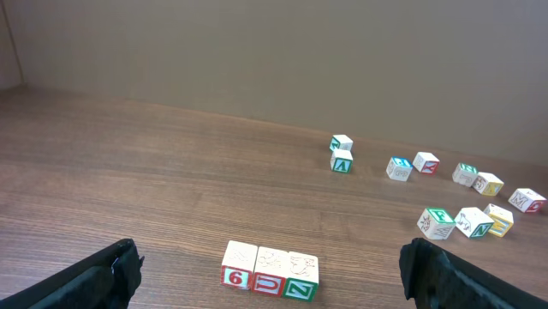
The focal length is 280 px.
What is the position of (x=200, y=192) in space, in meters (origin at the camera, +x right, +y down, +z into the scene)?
(-0.101, 0.050, 0.377)

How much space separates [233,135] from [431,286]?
0.479 meters

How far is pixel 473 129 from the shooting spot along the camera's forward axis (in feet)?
2.025

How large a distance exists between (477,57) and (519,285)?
16.59 inches

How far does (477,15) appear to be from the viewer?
506 millimetres

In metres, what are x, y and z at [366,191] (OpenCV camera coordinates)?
(0.147, 0.058, 0.444)

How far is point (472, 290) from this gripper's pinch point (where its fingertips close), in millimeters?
56

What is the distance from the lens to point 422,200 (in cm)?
44.9

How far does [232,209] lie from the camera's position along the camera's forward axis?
0.360m

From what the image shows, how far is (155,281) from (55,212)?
153 mm

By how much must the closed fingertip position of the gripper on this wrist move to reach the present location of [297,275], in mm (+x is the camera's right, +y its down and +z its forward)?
(22, 76, 160)

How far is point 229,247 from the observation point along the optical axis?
269 mm

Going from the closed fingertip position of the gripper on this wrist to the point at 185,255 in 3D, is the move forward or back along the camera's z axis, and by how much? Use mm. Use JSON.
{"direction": "forward", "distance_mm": 193}

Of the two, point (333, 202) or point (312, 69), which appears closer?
point (333, 202)

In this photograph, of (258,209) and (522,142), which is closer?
(258,209)

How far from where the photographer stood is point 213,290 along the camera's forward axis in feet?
0.854

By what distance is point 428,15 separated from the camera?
50.8cm

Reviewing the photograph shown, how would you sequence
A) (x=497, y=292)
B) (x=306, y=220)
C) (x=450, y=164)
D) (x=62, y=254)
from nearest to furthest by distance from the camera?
(x=497, y=292) → (x=62, y=254) → (x=306, y=220) → (x=450, y=164)

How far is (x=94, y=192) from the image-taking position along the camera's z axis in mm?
344

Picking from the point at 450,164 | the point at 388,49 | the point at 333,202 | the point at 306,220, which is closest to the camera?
the point at 306,220

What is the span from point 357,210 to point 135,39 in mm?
519

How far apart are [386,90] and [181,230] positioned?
484 millimetres

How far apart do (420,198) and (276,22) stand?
0.404 m

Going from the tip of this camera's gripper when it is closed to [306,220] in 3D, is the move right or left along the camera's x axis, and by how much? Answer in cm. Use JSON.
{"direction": "right", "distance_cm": 4.3}

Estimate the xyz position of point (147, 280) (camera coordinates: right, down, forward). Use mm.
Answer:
(-119, 117, 258)

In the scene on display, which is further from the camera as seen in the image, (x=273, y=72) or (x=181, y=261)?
(x=273, y=72)

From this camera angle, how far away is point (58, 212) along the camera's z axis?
309 millimetres
